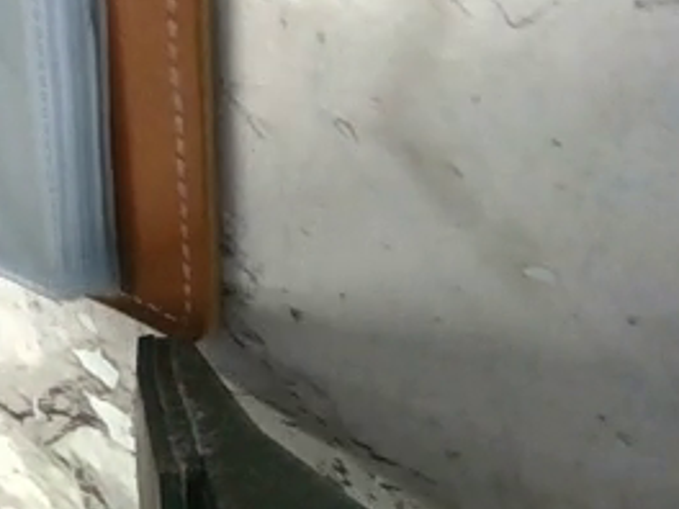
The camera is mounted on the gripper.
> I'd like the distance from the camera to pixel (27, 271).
14.5 centimeters
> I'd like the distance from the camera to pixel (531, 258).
11.8 centimeters
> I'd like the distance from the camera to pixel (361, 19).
11.5 centimeters
